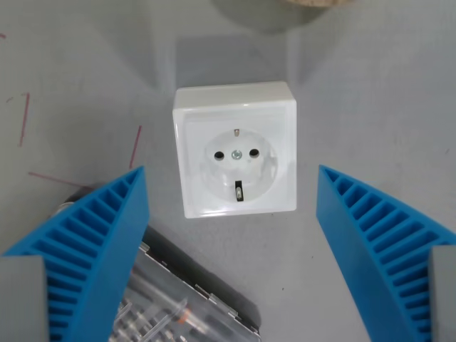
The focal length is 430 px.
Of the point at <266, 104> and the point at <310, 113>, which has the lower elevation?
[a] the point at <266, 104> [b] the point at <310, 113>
b
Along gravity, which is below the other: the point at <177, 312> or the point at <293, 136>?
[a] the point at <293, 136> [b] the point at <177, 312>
b
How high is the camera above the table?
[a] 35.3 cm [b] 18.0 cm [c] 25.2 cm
c
